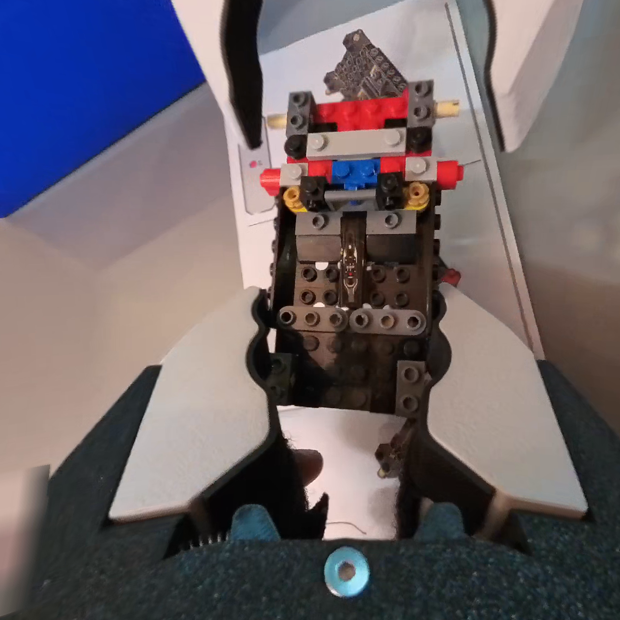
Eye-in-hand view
- Which is the closer of the two, point (580,424) or point (340,514)? Format: JSON
- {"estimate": "point (580,424)"}
- distance from camera to point (125,467) in mm? Format: JSON
- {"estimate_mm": 72}
- I'm trying to tell which is farther from the camera, point (145,94) or point (36,230). Format: JSON
- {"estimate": "point (36,230)"}
- From this vantage point, how far off is point (339,176) in mm? Format: JSON
- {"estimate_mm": 120}
- Point (328,33) closer than 100 millimetres to the lens? Format: JSON
- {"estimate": false}
- How much is the distance from point (339,176) to point (328,33) in mm? Format: JSON
- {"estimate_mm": 128}
